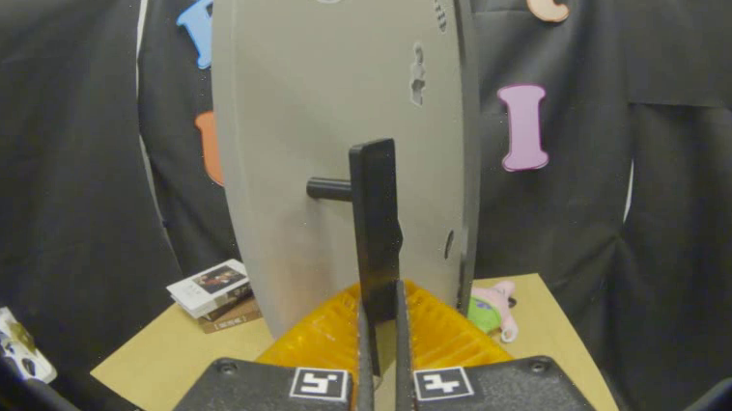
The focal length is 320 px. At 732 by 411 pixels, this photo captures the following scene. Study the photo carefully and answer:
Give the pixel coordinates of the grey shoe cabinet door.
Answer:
(328,128)

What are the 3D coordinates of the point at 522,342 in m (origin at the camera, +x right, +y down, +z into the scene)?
(0.359, 0.385, 0.615)

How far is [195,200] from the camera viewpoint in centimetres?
103.5

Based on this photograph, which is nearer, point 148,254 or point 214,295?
point 214,295

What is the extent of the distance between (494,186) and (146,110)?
1284mm

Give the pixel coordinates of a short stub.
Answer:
(326,189)

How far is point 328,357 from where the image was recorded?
3.87 inches

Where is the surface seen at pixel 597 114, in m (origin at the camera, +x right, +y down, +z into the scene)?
(0.720, -0.302, 0.752)

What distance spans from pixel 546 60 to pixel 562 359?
91.7cm

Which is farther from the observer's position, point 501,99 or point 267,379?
point 501,99

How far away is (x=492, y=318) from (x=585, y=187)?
586mm

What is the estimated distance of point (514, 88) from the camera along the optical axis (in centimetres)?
77.7

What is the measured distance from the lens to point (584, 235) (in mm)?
901

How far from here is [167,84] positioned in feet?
3.026

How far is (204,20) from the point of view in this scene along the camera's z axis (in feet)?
2.762

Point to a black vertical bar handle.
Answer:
(375, 216)

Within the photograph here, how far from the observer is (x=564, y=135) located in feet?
2.633

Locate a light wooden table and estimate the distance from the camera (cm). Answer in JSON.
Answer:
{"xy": [165, 366], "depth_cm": 56.8}

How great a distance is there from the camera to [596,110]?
0.748m

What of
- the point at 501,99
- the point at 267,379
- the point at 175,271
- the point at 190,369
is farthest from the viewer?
the point at 175,271

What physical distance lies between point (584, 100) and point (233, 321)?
1.261 metres
